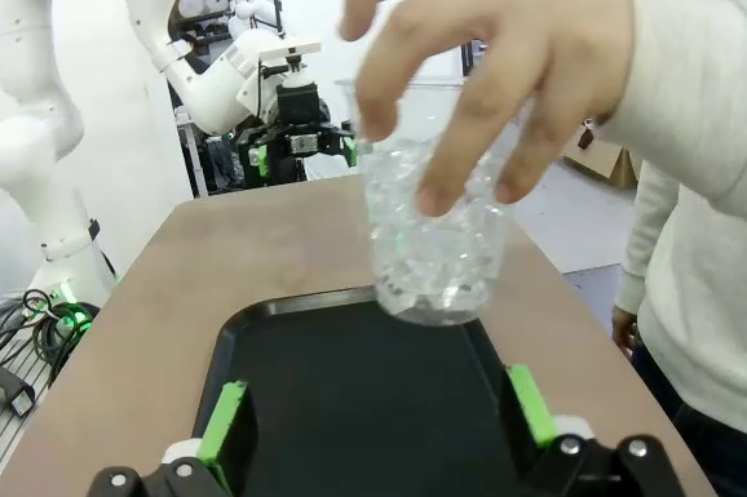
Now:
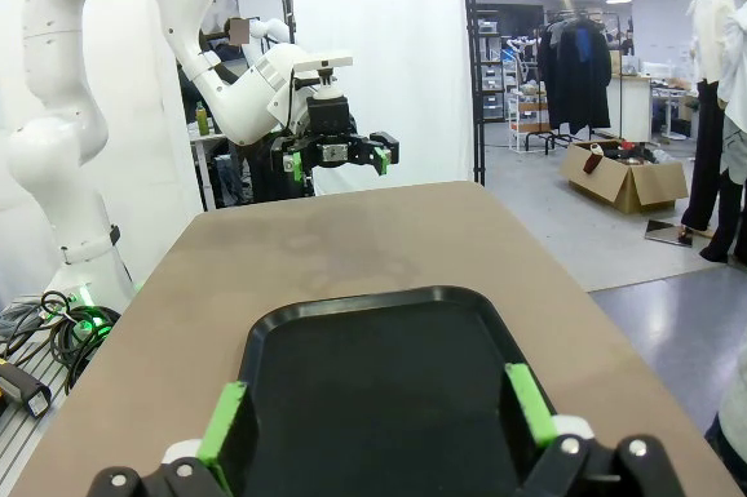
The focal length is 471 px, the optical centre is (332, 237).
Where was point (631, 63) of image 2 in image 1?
hidden
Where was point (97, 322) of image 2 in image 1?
[79, 317]
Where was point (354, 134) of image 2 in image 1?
[325, 123]
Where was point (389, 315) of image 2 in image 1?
[362, 311]
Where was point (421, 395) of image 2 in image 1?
[390, 399]
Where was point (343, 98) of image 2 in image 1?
[312, 86]
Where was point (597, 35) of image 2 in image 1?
hidden
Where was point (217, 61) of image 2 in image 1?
[188, 50]
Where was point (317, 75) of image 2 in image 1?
[285, 62]
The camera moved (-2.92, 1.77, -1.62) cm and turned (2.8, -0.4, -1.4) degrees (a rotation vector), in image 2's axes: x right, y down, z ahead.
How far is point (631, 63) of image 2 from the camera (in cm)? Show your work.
Same point in image 1: hidden, so can't triangulate
Depth ≈ 524.4 cm
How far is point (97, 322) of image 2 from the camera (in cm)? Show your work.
Same point in image 1: (79, 317)
Lens distortion: too large to triangulate
Depth ≈ 73.7 cm
